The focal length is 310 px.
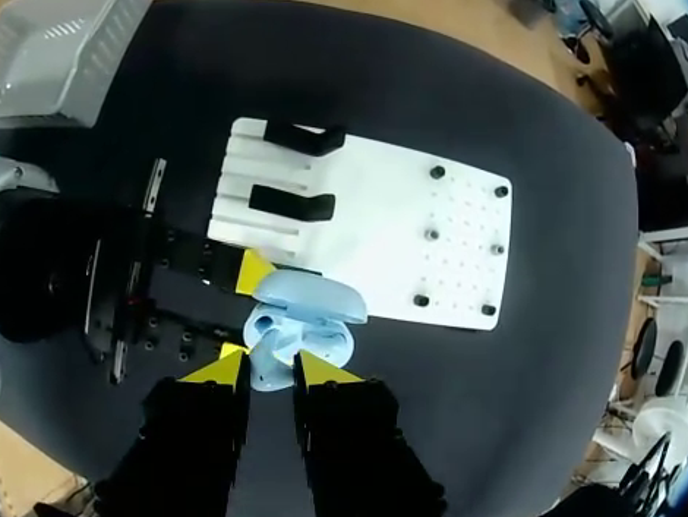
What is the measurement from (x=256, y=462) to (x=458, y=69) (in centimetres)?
49.0

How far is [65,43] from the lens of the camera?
227 millimetres

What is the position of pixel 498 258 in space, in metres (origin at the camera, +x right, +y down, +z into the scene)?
(0.164, 0.002, 0.298)

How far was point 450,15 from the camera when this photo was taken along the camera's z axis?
1.150 m

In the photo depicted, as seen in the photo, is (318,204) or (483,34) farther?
(483,34)

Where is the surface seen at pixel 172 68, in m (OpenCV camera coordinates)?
(-0.178, -0.210, 0.252)

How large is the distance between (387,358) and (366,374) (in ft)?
0.079

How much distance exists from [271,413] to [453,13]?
69.83 inches

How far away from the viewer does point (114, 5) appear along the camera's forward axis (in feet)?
0.578

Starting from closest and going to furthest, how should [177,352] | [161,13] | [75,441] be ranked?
1. [177,352]
2. [75,441]
3. [161,13]

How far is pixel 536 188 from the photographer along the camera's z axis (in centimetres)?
31.5

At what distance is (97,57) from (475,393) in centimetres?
54.4

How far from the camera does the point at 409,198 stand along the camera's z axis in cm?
28.2

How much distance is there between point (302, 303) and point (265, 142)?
7.62 inches

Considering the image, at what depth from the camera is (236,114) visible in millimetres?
263

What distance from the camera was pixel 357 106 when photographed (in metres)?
0.282

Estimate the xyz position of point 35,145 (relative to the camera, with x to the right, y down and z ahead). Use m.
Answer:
(-0.372, -0.139, 0.219)

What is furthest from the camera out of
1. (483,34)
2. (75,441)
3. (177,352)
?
(483,34)

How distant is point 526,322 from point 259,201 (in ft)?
1.027

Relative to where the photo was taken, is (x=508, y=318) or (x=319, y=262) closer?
(x=319, y=262)

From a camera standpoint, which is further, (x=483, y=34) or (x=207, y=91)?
(x=483, y=34)

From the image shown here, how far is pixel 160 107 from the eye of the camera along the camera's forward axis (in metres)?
0.250

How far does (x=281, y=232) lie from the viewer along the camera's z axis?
0.263 m
